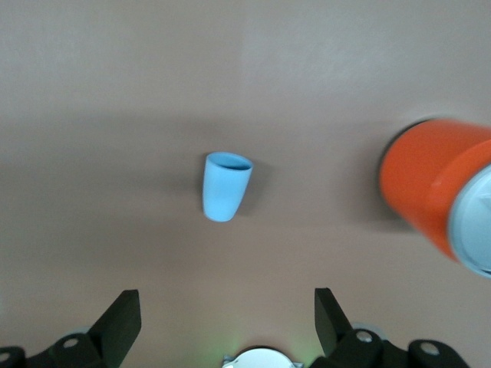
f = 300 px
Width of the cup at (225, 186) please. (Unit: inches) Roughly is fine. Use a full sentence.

The span of the cup at (225, 186) from edge to edge is 3in.

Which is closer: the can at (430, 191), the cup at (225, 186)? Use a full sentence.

When the can at (430, 191) and the cup at (225, 186) are compared by distance to the camera, the closer is the can.

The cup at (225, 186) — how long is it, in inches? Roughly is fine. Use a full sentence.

In the real world, the longest dimension of the cup at (225, 186) is about 5in.

